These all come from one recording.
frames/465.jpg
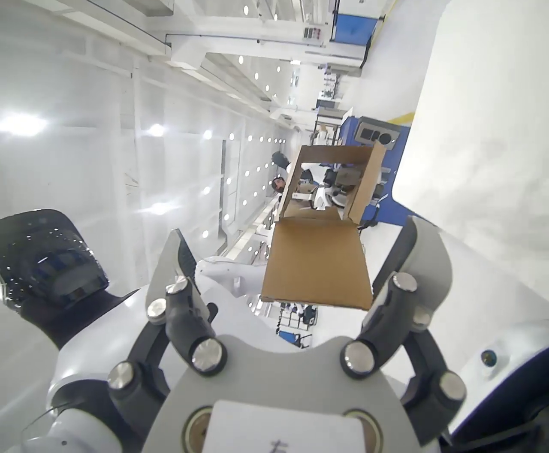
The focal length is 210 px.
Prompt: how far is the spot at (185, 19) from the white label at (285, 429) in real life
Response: Roughly 17.9 feet.

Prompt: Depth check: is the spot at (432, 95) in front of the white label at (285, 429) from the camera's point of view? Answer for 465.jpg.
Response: Nope.

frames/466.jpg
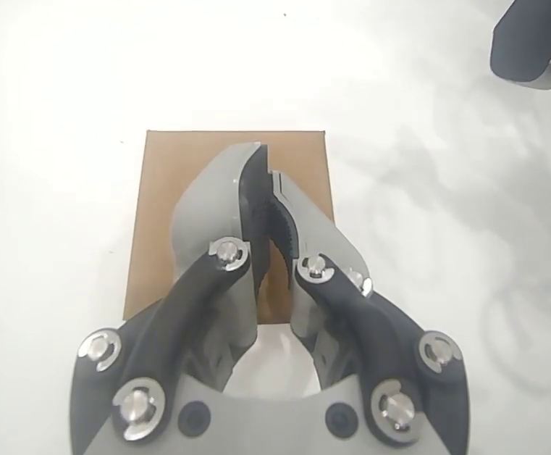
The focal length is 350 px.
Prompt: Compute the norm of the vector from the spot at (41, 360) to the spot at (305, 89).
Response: Roughly 0.8 feet.

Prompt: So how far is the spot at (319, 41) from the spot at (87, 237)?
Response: Roughly 0.8 feet.

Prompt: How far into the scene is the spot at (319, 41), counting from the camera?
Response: Roughly 0.9 feet.

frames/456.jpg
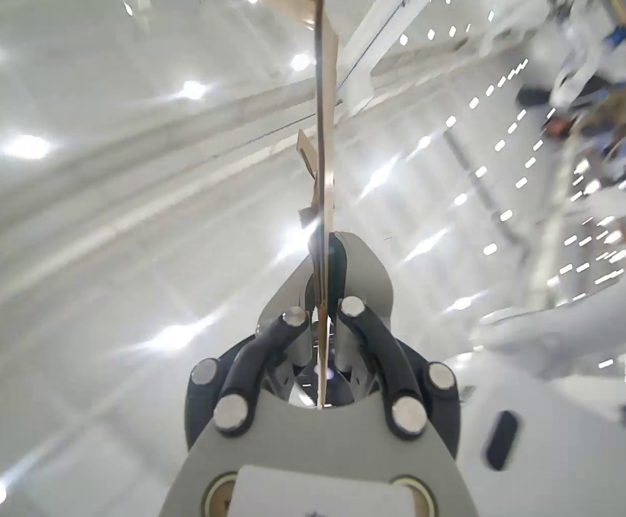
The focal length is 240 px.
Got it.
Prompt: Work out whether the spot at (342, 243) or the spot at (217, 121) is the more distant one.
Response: The spot at (217, 121).

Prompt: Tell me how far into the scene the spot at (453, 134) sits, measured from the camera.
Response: Roughly 16.0 feet.

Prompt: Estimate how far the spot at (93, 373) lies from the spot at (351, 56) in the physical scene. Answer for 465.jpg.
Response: Roughly 19.1 feet.

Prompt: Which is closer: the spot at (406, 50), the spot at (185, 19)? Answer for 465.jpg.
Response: The spot at (406, 50).

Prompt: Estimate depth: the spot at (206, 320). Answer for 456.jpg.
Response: Roughly 13.3 feet.

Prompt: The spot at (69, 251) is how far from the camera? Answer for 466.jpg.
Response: Roughly 0.7 feet.

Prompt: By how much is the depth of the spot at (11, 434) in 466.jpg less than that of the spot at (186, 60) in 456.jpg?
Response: 10.0 feet.

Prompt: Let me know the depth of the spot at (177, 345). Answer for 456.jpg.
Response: Roughly 12.8 feet.

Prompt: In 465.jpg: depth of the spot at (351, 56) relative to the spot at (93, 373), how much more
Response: Roughly 13.7 feet.

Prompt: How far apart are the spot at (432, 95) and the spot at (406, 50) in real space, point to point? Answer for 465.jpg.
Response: Roughly 10.9 feet.

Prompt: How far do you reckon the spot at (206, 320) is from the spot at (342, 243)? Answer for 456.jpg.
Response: Roughly 14.5 feet.

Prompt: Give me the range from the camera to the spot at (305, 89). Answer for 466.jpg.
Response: Roughly 0.8 feet.

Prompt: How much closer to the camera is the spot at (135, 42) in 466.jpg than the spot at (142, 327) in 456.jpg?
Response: 11.7 feet.

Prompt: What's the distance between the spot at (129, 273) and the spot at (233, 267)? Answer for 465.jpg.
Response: Roughly 14.5 feet.

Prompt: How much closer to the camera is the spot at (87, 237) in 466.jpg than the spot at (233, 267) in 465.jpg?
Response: 1.1 feet.

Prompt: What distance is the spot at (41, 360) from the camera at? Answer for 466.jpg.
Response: Roughly 0.7 feet.

